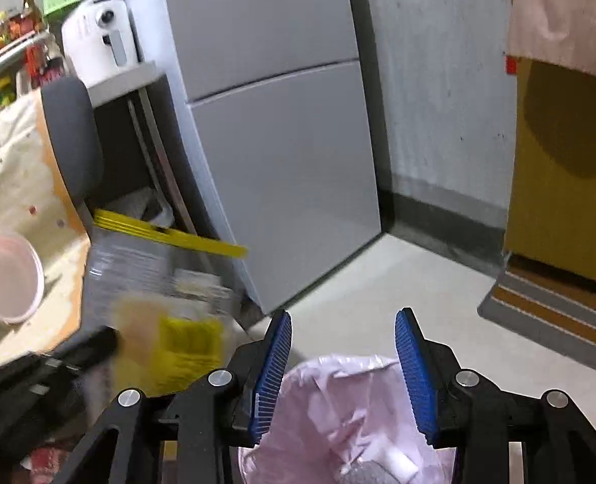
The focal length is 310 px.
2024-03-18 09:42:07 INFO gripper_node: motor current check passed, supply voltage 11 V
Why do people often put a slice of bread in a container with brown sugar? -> The bread's moisture helps keep the brown sugar soft.
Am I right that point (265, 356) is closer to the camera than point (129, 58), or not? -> yep
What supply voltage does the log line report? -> 11 V
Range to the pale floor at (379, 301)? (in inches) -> 33.1
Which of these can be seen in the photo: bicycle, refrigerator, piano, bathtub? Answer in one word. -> Refrigerator
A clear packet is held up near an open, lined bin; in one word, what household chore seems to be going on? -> Cleaning
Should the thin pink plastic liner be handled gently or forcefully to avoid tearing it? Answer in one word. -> Gently
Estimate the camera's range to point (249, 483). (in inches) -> 10.9
